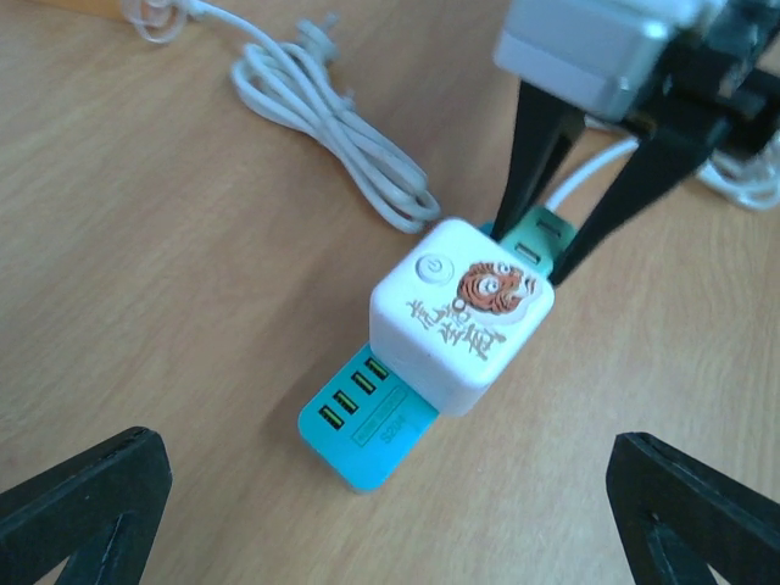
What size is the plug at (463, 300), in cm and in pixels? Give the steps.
Actual size ≈ 6.9 cm
Edge pixels: (399, 376), (507, 250)
Size in the image = √((507 - 399)² + (376 - 250)²) = 166 px
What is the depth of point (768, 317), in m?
0.30
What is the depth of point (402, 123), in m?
0.34
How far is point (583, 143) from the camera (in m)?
0.35
